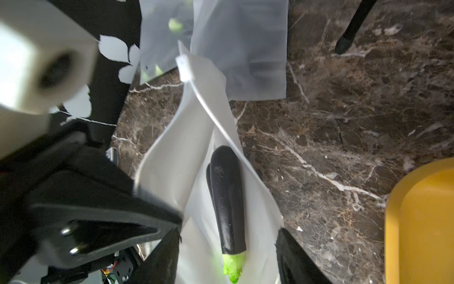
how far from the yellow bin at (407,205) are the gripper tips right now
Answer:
6.3 in.
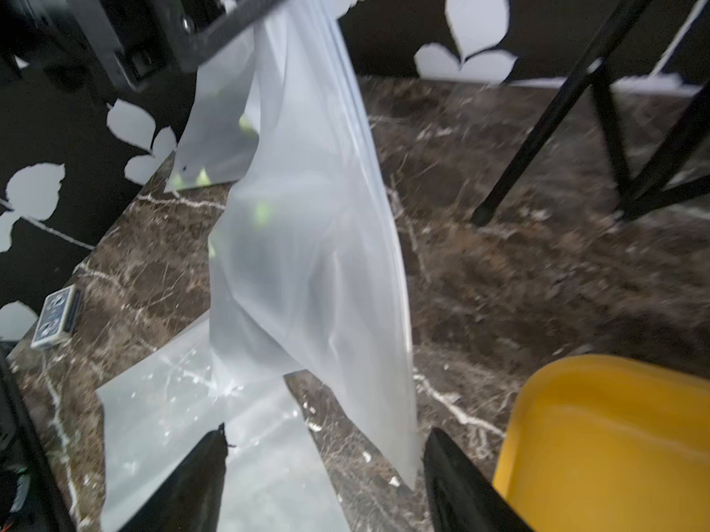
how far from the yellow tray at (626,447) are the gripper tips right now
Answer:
10.0 in.
